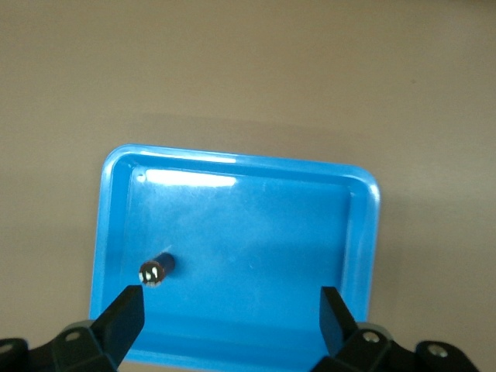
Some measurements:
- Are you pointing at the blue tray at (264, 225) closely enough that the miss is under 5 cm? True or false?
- true
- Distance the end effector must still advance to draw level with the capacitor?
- 17.6 cm
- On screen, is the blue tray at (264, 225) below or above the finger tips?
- above
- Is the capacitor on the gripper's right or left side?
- left
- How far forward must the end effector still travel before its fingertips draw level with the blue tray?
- 22.2 cm
